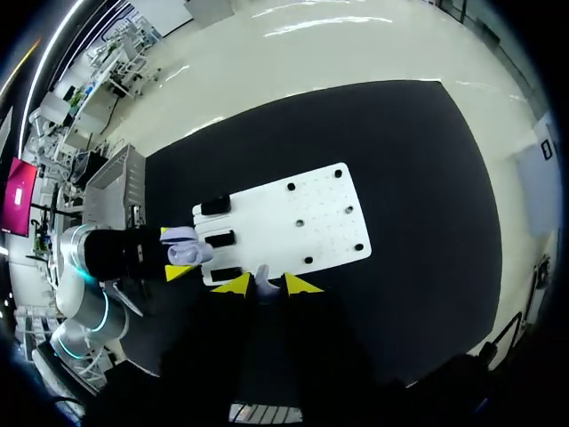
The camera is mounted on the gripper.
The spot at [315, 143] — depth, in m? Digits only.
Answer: 0.318
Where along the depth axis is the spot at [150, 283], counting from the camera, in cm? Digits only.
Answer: 35.7
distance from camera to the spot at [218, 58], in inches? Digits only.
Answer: 65.4
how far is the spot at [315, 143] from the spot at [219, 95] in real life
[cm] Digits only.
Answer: 159.5
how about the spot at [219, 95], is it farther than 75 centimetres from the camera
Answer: yes
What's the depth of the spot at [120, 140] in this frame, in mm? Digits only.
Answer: 1872
